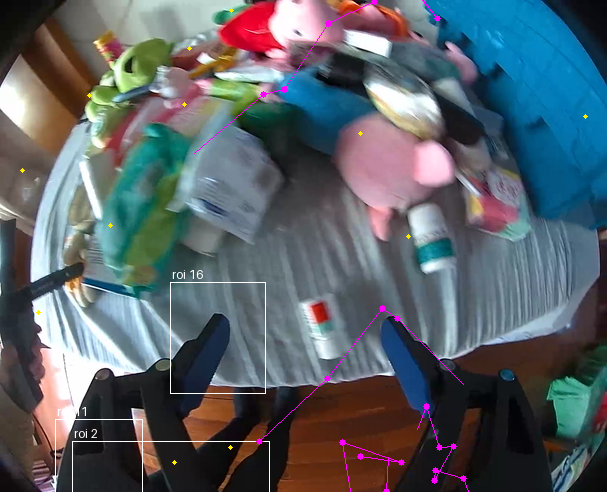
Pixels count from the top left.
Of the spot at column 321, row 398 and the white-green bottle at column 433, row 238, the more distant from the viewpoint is the spot at column 321, row 398.
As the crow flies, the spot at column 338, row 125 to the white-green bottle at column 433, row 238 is 0.130 meters.
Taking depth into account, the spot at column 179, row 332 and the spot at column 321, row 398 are 0.881 meters apart.
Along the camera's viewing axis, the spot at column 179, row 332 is 0.203 meters out.
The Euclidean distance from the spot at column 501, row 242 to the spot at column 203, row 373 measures 0.299 meters.
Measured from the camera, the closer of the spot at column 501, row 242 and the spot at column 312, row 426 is the spot at column 501, row 242.
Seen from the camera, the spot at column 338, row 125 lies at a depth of 0.179 meters.
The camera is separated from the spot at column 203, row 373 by 0.078 meters.
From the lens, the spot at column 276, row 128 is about 0.177 meters away.
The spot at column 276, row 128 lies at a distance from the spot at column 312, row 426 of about 1.080 meters.
